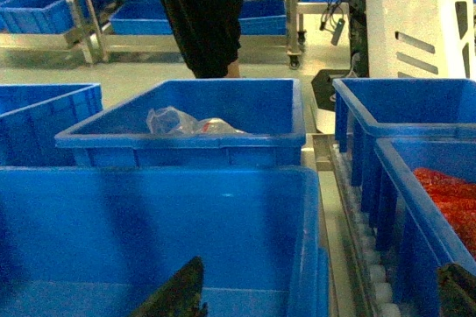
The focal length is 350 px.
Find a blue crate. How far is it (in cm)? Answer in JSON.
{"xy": [110, 144], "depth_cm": 48.1}
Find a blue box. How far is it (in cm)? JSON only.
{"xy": [99, 236], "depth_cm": 41.0}
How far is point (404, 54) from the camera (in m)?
1.30
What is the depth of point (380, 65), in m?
1.32
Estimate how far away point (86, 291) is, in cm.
43.6
